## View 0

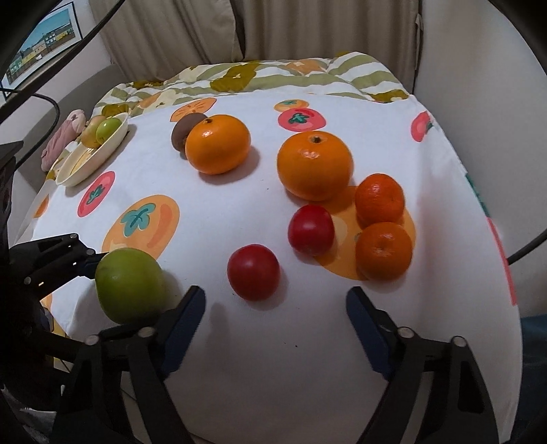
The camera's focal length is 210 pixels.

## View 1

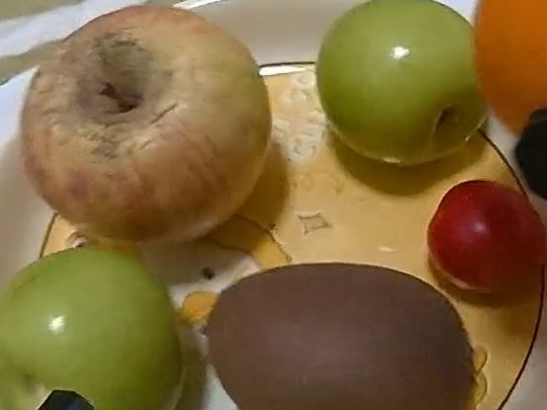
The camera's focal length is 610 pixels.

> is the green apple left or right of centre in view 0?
left
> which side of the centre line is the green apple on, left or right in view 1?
right
